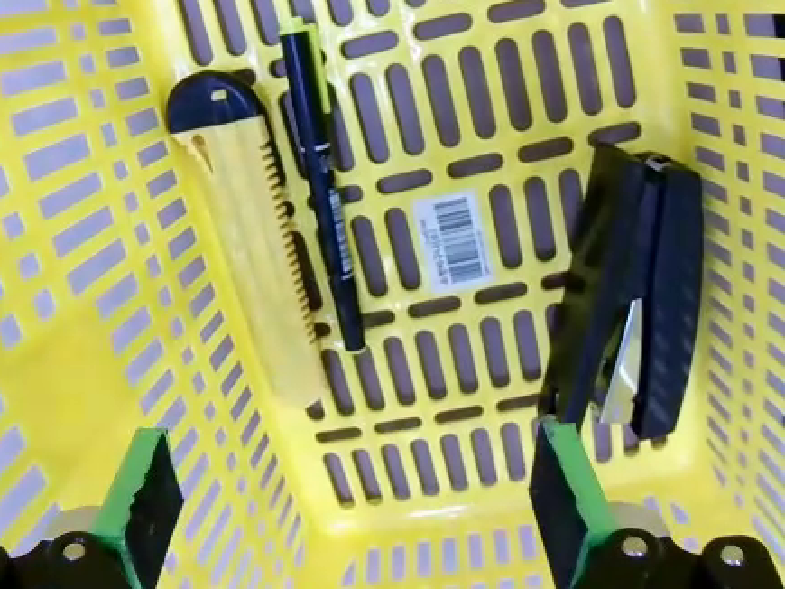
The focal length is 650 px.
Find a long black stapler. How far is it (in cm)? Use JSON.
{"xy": [636, 291], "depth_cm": 22.0}
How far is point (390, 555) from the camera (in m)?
0.283
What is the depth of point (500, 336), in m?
0.264
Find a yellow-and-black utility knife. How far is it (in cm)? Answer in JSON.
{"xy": [249, 248], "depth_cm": 24.5}
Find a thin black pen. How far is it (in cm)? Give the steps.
Position in the image: (323, 192)
Edge pixels: (293, 24), (344, 347)
Span in the image = √((344 - 293)² + (347 - 24)²) = 327 px
Real span ≈ 12.9 cm
Distance from the camera = focal length · real span / span in the image = 650 · 12.9 / 327 = 25.6 cm
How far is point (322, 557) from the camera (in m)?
0.288
